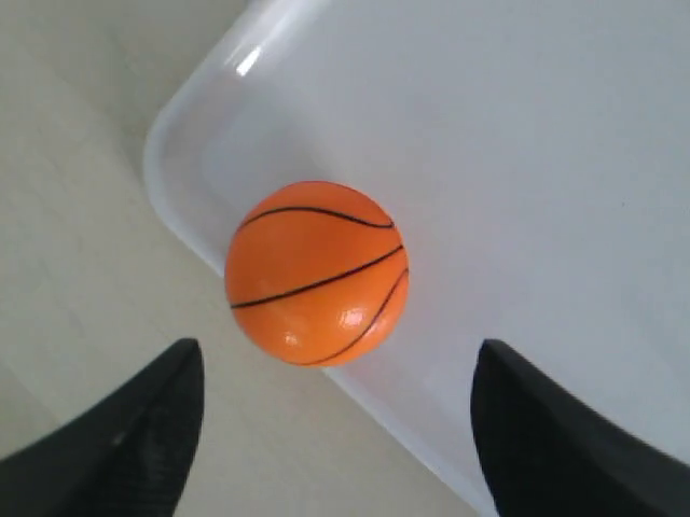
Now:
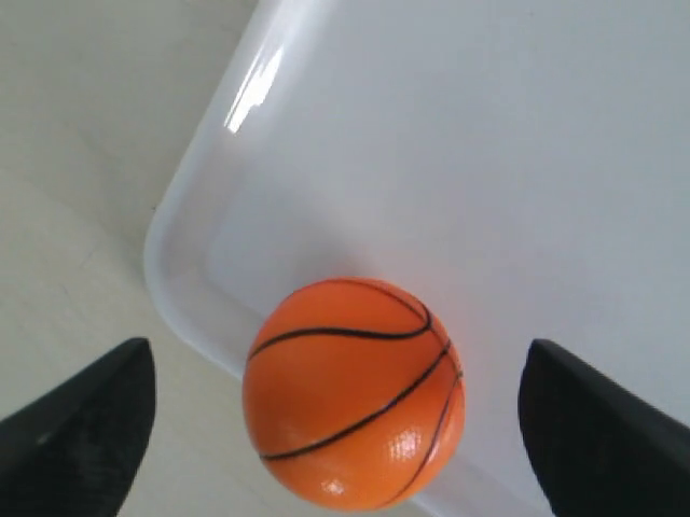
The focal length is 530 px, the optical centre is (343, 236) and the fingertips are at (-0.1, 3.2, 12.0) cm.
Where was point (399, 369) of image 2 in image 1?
[363, 247]
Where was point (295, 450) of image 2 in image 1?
[264, 298]
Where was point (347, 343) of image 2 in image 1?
[326, 220]
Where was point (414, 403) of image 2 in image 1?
[370, 277]
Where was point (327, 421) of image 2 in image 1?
[296, 277]
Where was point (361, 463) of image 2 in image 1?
[316, 317]
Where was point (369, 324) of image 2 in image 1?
[345, 211]
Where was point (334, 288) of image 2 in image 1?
[320, 185]
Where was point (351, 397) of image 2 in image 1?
[321, 261]
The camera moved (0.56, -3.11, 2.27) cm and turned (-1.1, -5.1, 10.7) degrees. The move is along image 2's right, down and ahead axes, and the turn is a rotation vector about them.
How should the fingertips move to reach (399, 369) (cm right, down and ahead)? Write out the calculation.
Match in image 1: (363, 247)
Lens distortion: small
Without the rotation = (363, 247) rotated by (1.1, 5.1, -10.7) degrees = (411, 229)
Parallax in y = 229 - 369 = -140 px
Pixels from centre = 229 - 236 = -7 px
Depth = (focal length * move down - pixels from centre * move ahead) / parallax = (530 * (-3.11) - (-7) * 2.27) / (-140) = (-1648.3 - (-15.89)) / (-140) = -1632.41 / (-140) = 11.7 cm
Right of the camera = (x - centre x) * depth / focal length = (399 - 343) * 11.7 / 530 = 1.2 cm
Down from the camera = (y - centre y) * depth / focal length = (369 - 236) * 11.7 / 530 = 2.9 cm
Offset = (right, down, depth) - fingertips = (1.2, 2.9, 11.7) - (-0.1, 3.2, 12.0) = (1.3, -0.3, -0.3) cm
Between the fingers? yes
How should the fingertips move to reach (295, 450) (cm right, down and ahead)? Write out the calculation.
Match in image 1: (264, 298)
Lens distortion: small
Without the rotation = (264, 298) rotated by (1.1, 5.1, -10.7) degrees = (323, 296)
Parallax in y = 296 - 450 = -154 px
Pixels from centre = 296 - 236 = 60 px
Depth = (focal length * move down - pixels from centre * move ahead) / parallax = (530 * (-3.11) - 60 * 2.27) / (-154) = (-1648.3 - 136.2) / (-154) = -1784.5 / (-154) = 11.6 cm
Right of the camera = (x - centre x) * depth / focal length = (295 - 343) * 11.6 / 530 = -1.1 cm
Down from the camera = (y - centre y) * depth / focal length = (450 - 236) * 11.6 / 530 = 4.7 cm
Offset = (right, down, depth) - fingertips = (-1.1, 4.7, 11.6) - (-0.1, 3.2, 12.0) = (-1.0, 1.5, -0.4) cm
Between the fingers? maybe
